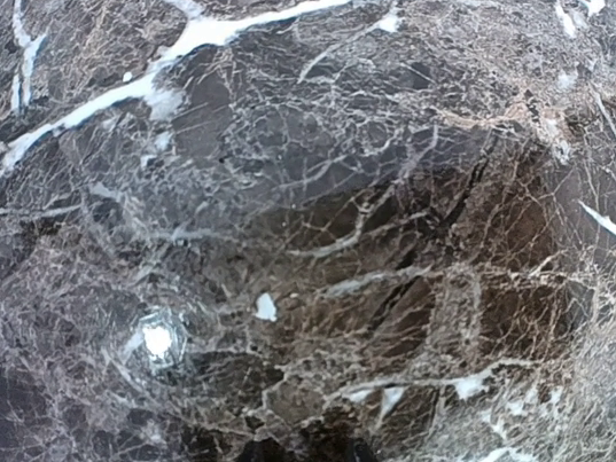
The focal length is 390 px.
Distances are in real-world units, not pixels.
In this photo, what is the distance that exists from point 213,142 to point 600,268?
12.7 cm

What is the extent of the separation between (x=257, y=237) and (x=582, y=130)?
0.114 metres

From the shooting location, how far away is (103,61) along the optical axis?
0.108m

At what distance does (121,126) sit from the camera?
0.345ft

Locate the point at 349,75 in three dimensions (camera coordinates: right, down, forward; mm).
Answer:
(12, -46, 109)

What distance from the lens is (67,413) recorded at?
0.303ft

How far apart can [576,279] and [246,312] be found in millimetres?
100

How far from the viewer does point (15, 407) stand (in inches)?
3.60

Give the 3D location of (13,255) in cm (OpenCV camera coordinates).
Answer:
(-9.2, 0.7, 9.9)

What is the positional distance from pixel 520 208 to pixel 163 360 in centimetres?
11.0

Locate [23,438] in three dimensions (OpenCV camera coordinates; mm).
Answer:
(-91, 65, 90)

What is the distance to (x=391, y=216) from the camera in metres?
0.104

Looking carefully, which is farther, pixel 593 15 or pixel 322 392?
pixel 593 15

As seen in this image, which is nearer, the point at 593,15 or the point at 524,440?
the point at 524,440

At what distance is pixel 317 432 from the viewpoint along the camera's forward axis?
9.5 cm

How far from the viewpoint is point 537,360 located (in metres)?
0.099

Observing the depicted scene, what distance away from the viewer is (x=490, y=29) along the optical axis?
0.375 feet

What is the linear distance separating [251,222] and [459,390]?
7.3 centimetres

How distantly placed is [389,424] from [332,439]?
0.63 inches

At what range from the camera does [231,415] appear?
0.310 ft
